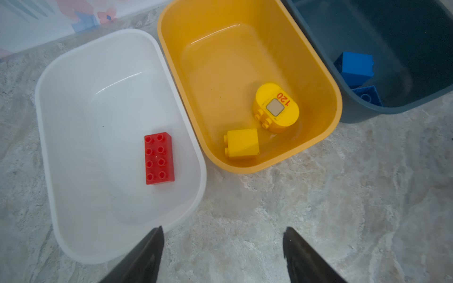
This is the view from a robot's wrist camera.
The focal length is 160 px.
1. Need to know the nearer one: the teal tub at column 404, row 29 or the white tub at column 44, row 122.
white tub
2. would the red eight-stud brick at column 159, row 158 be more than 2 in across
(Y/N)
N
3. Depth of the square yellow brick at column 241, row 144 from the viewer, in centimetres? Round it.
20
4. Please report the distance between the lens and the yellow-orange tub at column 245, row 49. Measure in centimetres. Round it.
27
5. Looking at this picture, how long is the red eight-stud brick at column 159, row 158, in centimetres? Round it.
6
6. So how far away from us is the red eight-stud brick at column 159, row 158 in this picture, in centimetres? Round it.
21
